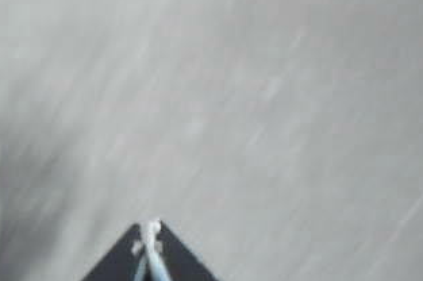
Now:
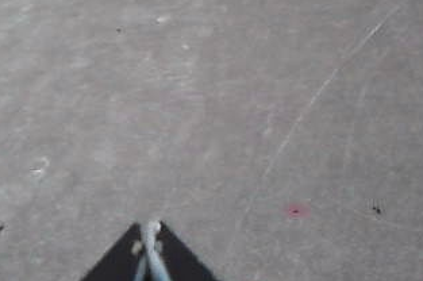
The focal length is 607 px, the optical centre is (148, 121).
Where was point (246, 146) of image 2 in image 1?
[348, 257]
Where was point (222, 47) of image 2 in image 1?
[328, 135]
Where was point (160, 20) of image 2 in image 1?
[270, 89]
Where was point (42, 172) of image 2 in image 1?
hidden
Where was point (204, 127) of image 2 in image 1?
[311, 227]
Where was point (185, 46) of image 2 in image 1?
[294, 126]
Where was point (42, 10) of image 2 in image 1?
[159, 53]
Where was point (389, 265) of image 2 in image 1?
out of view
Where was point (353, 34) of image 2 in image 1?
out of view
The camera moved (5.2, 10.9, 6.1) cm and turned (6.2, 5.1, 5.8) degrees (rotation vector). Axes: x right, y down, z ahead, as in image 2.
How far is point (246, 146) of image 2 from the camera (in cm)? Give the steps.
In image 1: (348, 257)
Lens distortion: small
With the camera's turn undone = (348, 257) rotated by (-6.2, -5.1, -5.8) degrees = (310, 305)
Shift in y = 305 − 146 = 159 px
Pixels from centre = 305 − 121 = 184 px
Depth = (focal length × move down − pixels from centre × move ahead) / shift = (607 × 10.9 − 184 × 6.1) / 159 = (6616.3 − 1122.4) / 159 = 5493.9 / 159 = 34.6 cm
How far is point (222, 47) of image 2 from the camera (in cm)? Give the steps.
In image 1: (328, 135)
Lens distortion: small
With the camera's turn undone = (328, 135) rotated by (-6.2, -5.1, -5.8) degrees = (275, 185)
Shift in y = 185 − 47 = 138 px
Pixels from centre = 185 − 121 = 64 px
Depth = (focal length × move down − pixels from centre × move ahead) / shift = (607 × 10.9 − 64 × 6.1) / 138 = (6616.3 − 390.4) / 138 = 6225.9 / 138 = 45.1 cm
